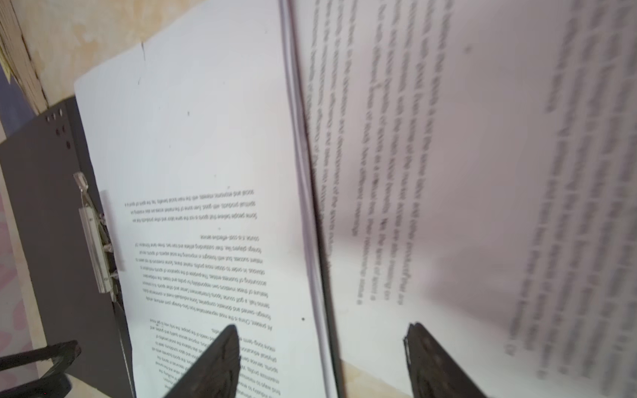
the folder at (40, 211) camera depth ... 30.7 cm
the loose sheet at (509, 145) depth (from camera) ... 8.9 cm
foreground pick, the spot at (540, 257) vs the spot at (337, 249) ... The spot at (540, 257)
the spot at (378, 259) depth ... 11.8 cm
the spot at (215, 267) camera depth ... 17.0 cm
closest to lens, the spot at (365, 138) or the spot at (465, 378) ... The spot at (465, 378)
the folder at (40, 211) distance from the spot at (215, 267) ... 30.2 cm
